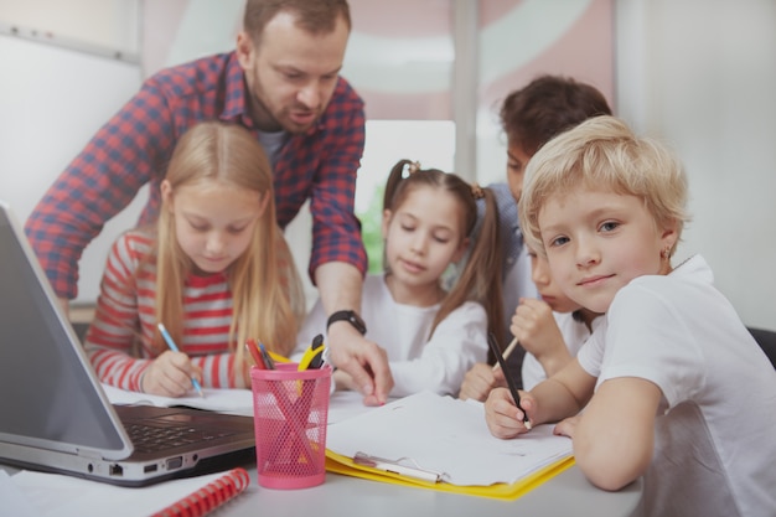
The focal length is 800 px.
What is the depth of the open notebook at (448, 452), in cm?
87.5
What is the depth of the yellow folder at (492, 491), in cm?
79.2
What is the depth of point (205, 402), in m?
1.36
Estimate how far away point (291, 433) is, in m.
0.78
